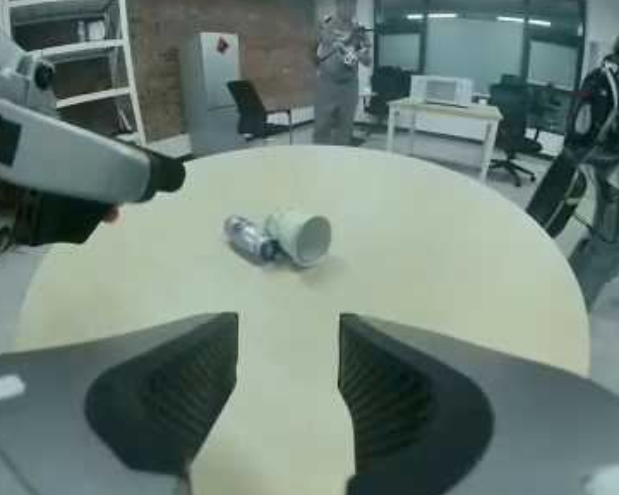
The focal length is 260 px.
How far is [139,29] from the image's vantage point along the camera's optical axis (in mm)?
1847

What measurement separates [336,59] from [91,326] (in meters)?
2.338

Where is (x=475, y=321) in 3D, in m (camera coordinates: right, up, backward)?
(0.198, -0.094, -0.291)

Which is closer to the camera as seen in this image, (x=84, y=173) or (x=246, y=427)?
(x=84, y=173)

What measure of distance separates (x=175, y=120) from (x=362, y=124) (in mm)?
3277

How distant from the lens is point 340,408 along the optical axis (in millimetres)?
224

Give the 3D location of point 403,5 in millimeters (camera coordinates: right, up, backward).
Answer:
(1759, 4086, -3203)

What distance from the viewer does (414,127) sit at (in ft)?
9.534

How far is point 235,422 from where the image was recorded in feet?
0.689

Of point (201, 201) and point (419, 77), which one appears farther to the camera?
point (419, 77)

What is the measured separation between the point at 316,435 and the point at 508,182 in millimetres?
3169

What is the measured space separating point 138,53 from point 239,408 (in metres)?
3.347

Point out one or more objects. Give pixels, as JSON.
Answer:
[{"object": "backpack", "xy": [599, 112]}]

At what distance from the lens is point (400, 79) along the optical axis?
12.101ft

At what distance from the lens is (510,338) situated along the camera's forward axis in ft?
0.873

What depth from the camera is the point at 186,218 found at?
0.473 metres

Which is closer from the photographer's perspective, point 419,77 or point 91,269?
point 91,269

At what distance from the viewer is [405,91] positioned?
3773mm
